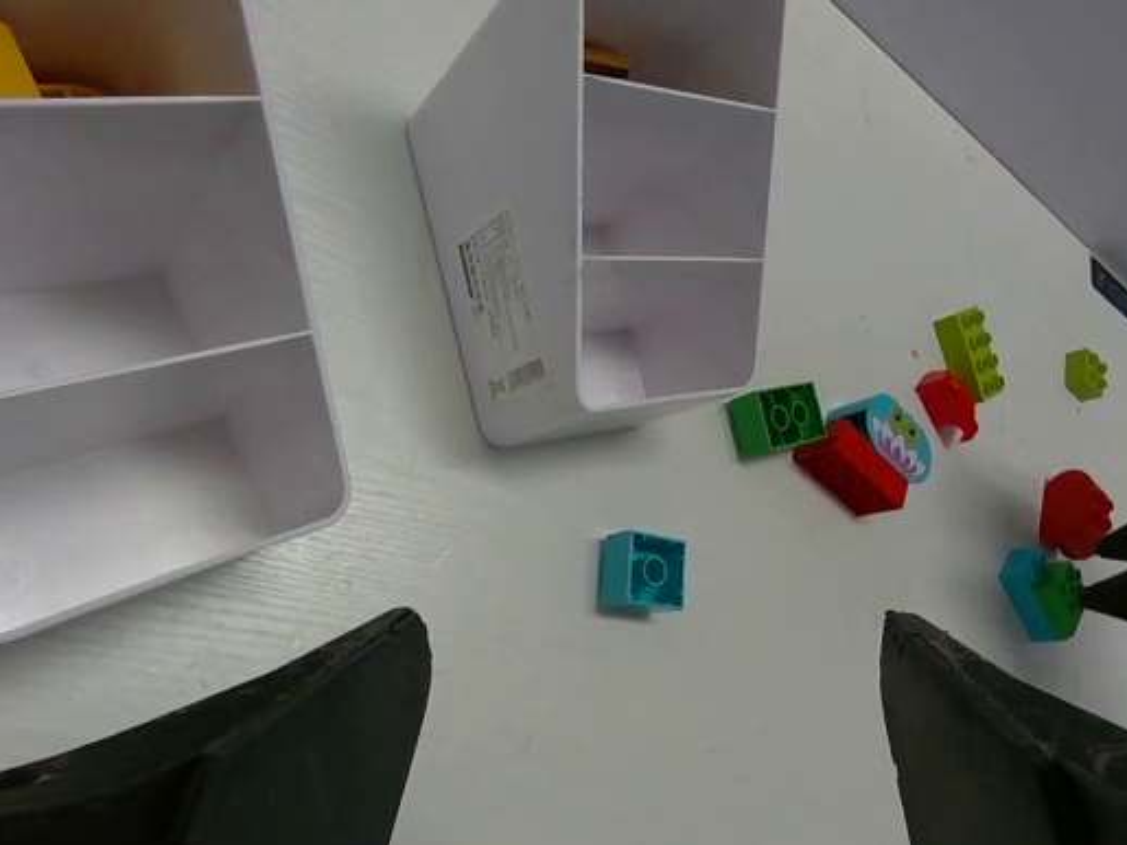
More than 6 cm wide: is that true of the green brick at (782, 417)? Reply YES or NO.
NO
